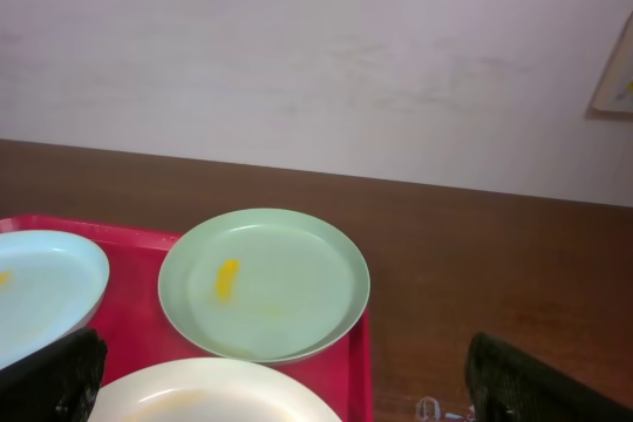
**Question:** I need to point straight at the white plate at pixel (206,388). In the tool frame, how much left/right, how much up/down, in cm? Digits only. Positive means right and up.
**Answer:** -5.1, -14.3

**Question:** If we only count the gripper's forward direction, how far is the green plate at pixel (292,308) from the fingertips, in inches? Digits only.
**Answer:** 7.8

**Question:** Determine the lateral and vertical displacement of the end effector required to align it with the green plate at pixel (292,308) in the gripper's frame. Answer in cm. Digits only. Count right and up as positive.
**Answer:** 0.7, -14.7

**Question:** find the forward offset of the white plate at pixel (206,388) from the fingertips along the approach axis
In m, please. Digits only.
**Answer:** 0.109

